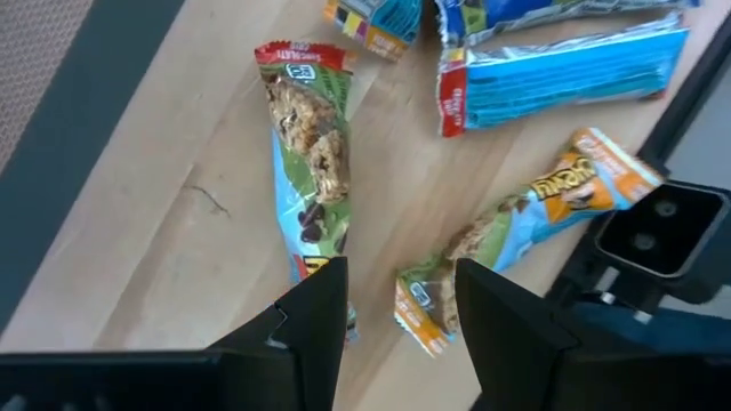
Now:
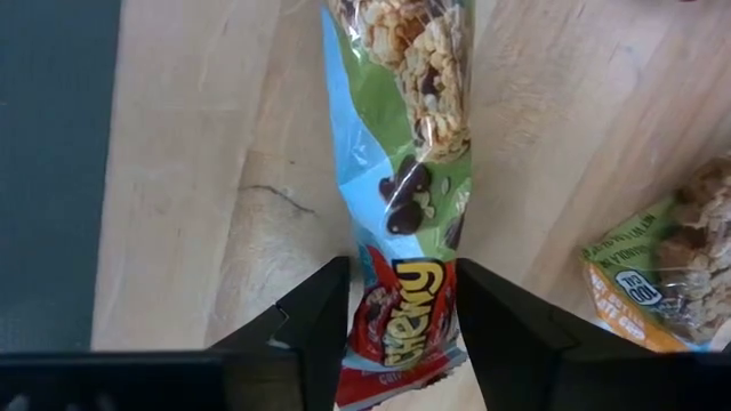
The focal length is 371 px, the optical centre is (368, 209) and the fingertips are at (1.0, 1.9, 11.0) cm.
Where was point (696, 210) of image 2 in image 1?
[452, 250]
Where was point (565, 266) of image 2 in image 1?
[387, 282]
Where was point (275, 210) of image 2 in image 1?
[202, 205]
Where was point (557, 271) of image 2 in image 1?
[382, 284]
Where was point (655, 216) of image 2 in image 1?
[437, 254]
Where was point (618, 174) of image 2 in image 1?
[418, 225]
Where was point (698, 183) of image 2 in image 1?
[457, 236]
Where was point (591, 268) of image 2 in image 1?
[397, 281]
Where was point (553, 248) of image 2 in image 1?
[379, 267]
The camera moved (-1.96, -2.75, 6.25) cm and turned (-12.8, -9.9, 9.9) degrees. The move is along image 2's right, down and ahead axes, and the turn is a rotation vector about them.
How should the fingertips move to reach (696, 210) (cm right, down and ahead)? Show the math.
In image 1: (452, 250)
Lens distortion: small
Corrected for the turn = (452, 250) rotated by (12.8, 9.9, -9.9) degrees = (522, 145)
Shift in x = 522 - 696 = -174 px
Pixels from centre = 522 - 368 = 154 px
Depth = (focal length * move right - pixels from centre * move ahead) / shift = (371 * (-1.96) - 154 * 6.25) / (-174) = (-727.16 - 962.5) / (-174) = -1689.66 / (-174) = 9.7 cm
Right of the camera = (x - centre x) * depth / focal length = (696 - 368) * 9.7 / 371 = 8.6 cm
Down from the camera = (y - centre y) * depth / focal length = (210 - 209) * 9.7 / 371 = 0.0 cm
From the fingertips = (right, down, depth) - fingertips = (8.6, 0.0, 9.7) - (1.0, 1.9, 11.0) = (7.6, -1.9, -1.3) cm
Would the fingertips close on that exact spot? no
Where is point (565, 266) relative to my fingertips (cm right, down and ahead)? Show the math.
In image 1: (387, 282)
Lens distortion: small
Corrected for the turn = (387, 282) rotated by (12.8, 9.9, -9.9) degrees = (457, 189)
Shift in x = 457 - 565 = -108 px
Pixels from centre = 457 - 368 = 89 px
Depth = (focal length * move right - pixels from centre * move ahead) / shift = (371 * (-1.96) - 89 * 6.25) / (-108) = (-727.16 - 556.25) / (-108) = -1283.41 / (-108) = 11.9 cm
Right of the camera = (x - centre x) * depth / focal length = (565 - 368) * 11.9 / 371 = 6.3 cm
Down from the camera = (y - centre y) * depth / focal length = (266 - 209) * 11.9 / 371 = 1.8 cm
From the fingertips = (right, down, depth) - fingertips = (6.3, 1.8, 11.9) - (1.0, 1.9, 11.0) = (5.3, -0.1, 0.9) cm
Would the fingertips close on that exact spot? no
